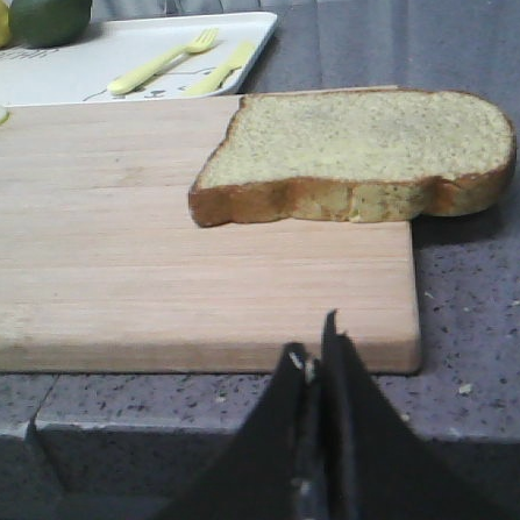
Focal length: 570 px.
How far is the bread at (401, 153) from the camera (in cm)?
25.6
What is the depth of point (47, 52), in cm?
60.0
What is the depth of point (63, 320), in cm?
20.6
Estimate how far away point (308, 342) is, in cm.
18.5
